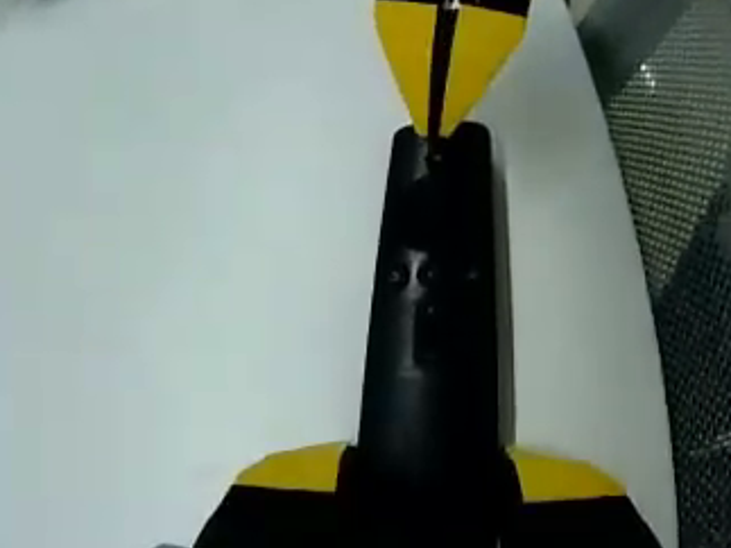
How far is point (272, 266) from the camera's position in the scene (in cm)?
17.5

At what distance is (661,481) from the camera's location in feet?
0.386

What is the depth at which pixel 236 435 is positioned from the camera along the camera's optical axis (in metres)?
0.146

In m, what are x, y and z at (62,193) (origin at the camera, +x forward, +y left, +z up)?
(0.209, 0.159, 0.035)

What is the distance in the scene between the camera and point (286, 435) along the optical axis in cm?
14.4

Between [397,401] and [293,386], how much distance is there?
42mm

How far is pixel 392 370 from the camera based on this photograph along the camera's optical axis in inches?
5.09

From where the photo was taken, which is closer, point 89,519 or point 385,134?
point 89,519

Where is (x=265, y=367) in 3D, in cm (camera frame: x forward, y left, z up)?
(15.6, 3.4, -3.2)

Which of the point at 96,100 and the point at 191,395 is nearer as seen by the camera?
the point at 191,395

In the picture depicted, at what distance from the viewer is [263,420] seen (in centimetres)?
14.8

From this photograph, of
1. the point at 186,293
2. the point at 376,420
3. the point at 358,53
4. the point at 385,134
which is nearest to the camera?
the point at 376,420

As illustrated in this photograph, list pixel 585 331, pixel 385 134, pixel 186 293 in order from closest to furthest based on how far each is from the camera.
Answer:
pixel 585 331 → pixel 186 293 → pixel 385 134

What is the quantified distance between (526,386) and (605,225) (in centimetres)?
7.0

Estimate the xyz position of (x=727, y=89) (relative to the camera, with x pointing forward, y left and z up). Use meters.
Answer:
(0.148, -0.152, 0.075)

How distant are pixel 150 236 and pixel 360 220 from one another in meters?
0.091

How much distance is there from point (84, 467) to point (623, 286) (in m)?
0.205

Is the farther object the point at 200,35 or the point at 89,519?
the point at 200,35

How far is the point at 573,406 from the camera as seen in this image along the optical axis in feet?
0.444

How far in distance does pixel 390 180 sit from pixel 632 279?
0.315 ft

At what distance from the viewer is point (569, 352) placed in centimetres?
14.4

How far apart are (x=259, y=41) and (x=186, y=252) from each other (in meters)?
0.139

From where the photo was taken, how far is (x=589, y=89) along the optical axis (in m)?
0.198
